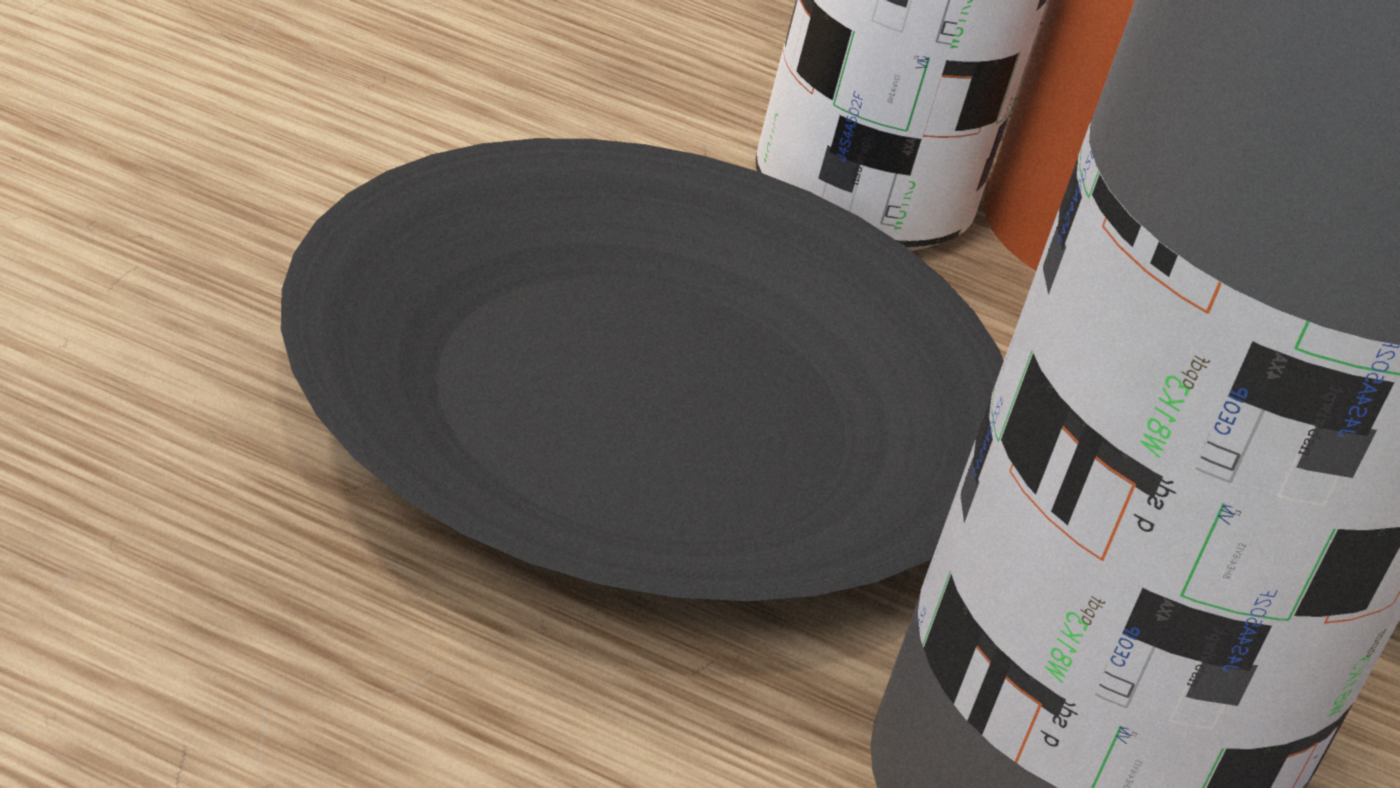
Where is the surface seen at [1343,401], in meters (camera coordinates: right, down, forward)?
(0.105, 0.001, 0.352)

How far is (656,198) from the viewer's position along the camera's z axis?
1.960 ft

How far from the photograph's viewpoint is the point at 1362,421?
1.163 ft

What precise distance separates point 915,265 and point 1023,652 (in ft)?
0.644

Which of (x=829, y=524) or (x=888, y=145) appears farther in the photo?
(x=888, y=145)

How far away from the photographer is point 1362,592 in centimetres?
38.3

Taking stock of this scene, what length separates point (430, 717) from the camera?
45.0 cm

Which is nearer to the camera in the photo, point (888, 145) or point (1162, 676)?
point (1162, 676)

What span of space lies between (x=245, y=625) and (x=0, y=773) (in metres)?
0.063

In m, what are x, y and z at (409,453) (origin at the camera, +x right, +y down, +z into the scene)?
(-0.067, 0.014, 0.494)

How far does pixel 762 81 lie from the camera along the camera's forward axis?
69.6 centimetres

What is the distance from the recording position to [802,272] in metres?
0.589

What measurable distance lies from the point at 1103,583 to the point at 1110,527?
0.012 m

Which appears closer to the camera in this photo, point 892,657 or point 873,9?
point 892,657

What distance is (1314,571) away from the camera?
375 millimetres

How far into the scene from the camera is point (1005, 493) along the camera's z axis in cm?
40.3

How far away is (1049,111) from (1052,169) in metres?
0.017
